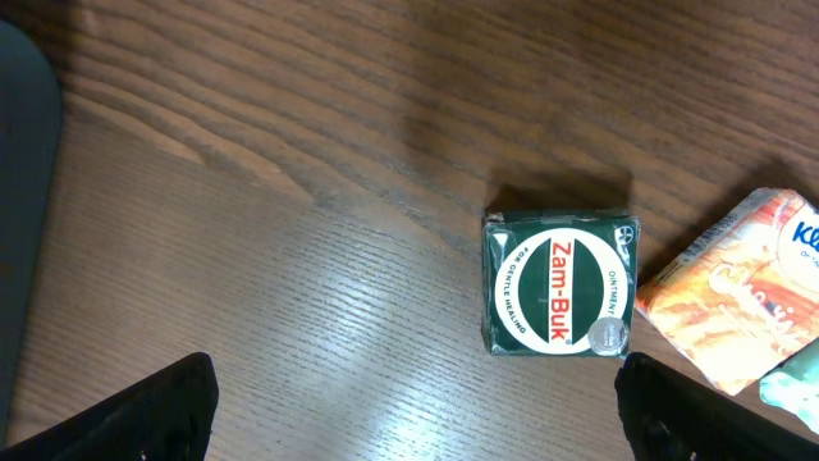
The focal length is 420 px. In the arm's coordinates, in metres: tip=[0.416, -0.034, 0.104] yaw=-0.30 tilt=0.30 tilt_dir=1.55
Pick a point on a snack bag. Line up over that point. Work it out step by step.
Snack bag: at (730, 301)
Where the gripper would land: (430, 262)
Offset right in the picture: about 0.123 m
Offset up in the picture: about -0.005 m
Picture right, in the arm's axes = (cos(yaw), sin(yaw)) = (cos(-0.30), sin(-0.30)) = (0.955, -0.296)
Picture up, in the arm's axes = (-sin(yaw), cos(yaw)) = (0.296, 0.955)
Move = offset right * picture right + offset up * picture up = 0.123 * (0.955, -0.296) + (-0.005) * (0.296, 0.955) = (0.116, -0.041) m
Target = tip + move = (0.416, -0.034) + (0.116, -0.041) = (0.532, -0.075) m
Length of the move = sqrt(0.116^2 + (-0.041)^2) = 0.123 m
Lined up before the move (within 0.02 m)? 0.123 >= 0.02, so no
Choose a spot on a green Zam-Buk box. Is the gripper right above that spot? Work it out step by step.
Green Zam-Buk box: at (558, 255)
Where the gripper would land: (430, 262)
Offset right in the picture: about 0.054 m
Offset up in the picture: about 0.011 m
Picture right, in the arm's axes = (cos(yaw), sin(yaw)) = (cos(-0.30), sin(-0.30)) = (0.955, -0.296)
Picture up, in the arm's axes = (-sin(yaw), cos(yaw)) = (0.296, 0.955)
Move = offset right * picture right + offset up * picture up = 0.054 * (0.955, -0.296) + 0.011 * (0.296, 0.955) = (0.055, -0.005) m
Target = tip + move = (0.416, -0.034) + (0.055, -0.005) = (0.471, -0.039) m
Length of the move = sqrt(0.055^2 + (-0.005)^2) = 0.055 m
Lined up (within 0.02 m)? 0.055 >= 0.02, so no
